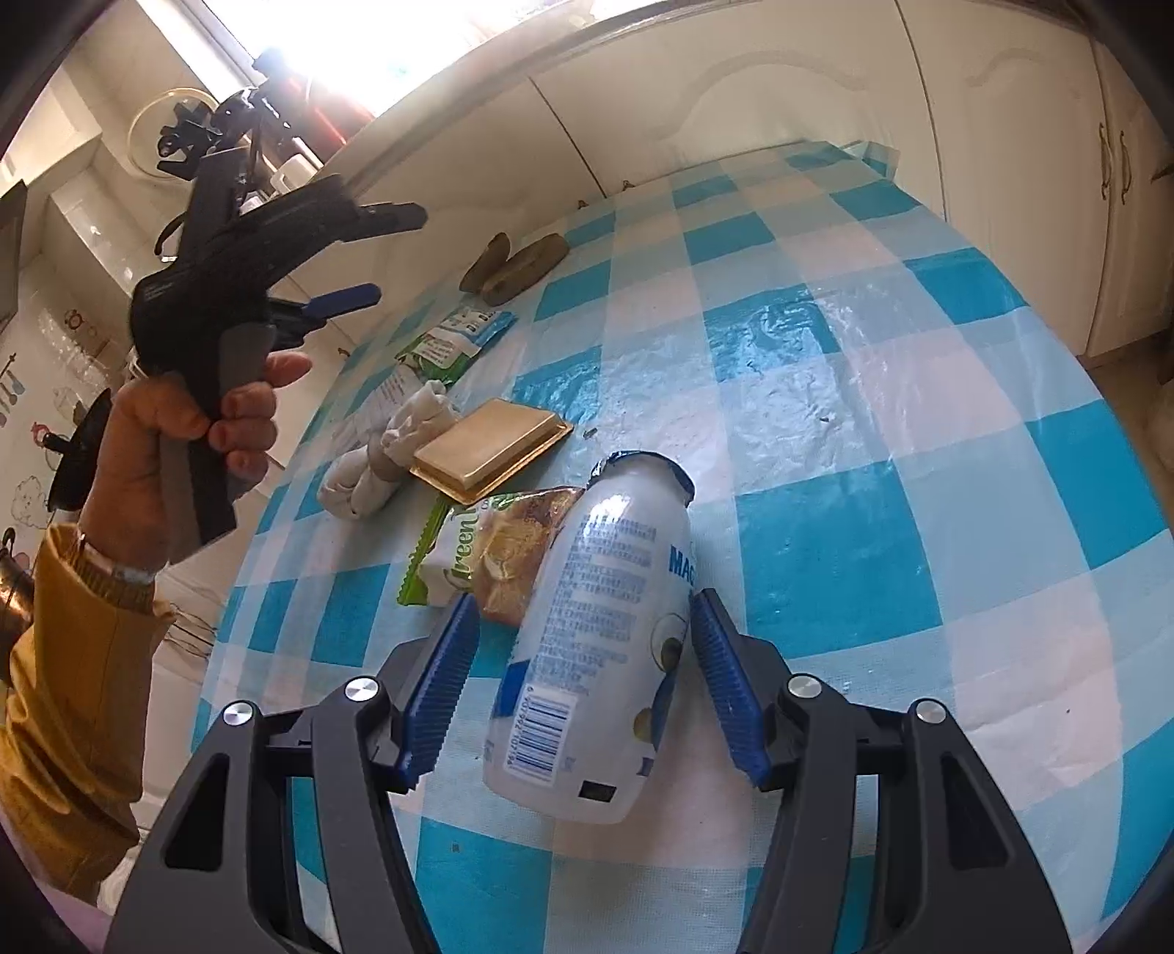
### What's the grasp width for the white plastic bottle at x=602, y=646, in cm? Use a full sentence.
The real-world width of the white plastic bottle at x=602, y=646 is close to 3.9 cm.

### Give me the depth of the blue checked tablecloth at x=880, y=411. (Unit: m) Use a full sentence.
The depth of the blue checked tablecloth at x=880, y=411 is 0.134 m.

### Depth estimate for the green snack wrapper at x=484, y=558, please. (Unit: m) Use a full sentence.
The camera is separated from the green snack wrapper at x=484, y=558 by 0.157 m.

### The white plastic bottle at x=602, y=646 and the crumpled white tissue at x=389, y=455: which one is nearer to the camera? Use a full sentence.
From the camera's viewpoint, the closer of the white plastic bottle at x=602, y=646 and the crumpled white tissue at x=389, y=455 is the white plastic bottle.

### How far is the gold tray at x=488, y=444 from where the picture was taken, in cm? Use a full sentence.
The depth of the gold tray at x=488, y=444 is 19.7 cm.

